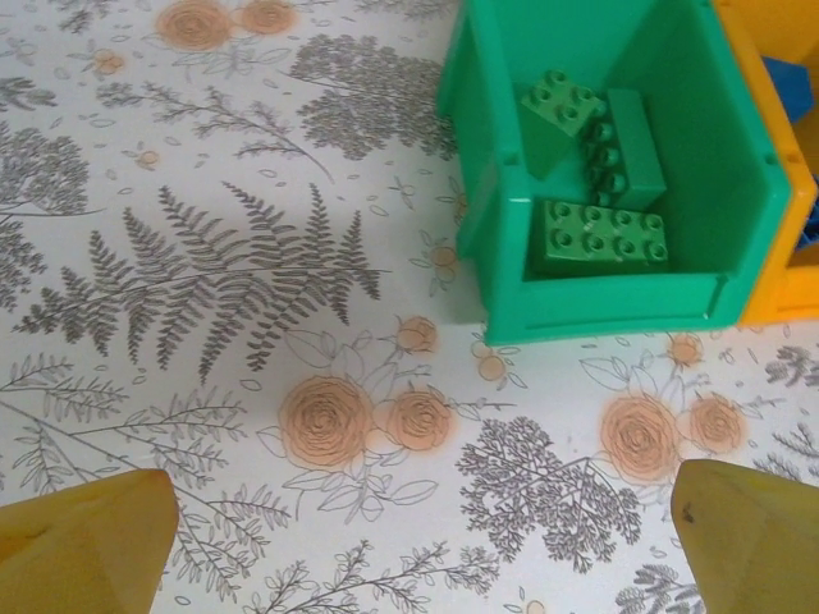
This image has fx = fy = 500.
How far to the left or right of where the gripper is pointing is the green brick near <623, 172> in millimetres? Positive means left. -104
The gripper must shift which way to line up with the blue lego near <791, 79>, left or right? right
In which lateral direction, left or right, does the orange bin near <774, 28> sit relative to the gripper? right
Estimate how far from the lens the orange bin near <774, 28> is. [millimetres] 282
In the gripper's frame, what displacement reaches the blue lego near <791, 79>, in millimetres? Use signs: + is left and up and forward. (-218, 66, 249)
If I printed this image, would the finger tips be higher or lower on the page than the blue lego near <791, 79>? lower
